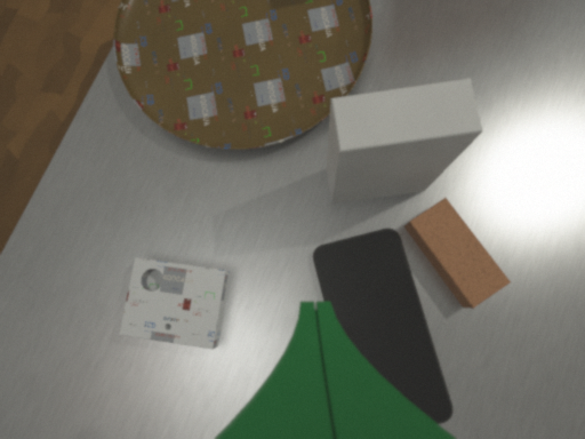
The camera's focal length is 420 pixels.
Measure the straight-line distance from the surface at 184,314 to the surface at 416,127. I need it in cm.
23.0
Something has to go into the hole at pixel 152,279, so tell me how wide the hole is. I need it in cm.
1.9
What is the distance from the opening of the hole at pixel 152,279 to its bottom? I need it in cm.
1.4
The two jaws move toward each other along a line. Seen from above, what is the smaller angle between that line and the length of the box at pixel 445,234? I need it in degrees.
57
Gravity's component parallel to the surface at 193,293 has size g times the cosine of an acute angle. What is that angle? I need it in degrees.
90
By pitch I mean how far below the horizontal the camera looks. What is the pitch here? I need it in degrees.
78
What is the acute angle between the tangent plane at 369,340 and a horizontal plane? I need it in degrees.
0
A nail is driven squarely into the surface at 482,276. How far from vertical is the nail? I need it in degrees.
0
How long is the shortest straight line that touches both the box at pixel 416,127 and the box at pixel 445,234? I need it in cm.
1.5
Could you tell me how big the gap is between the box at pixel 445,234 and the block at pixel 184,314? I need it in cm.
15.7
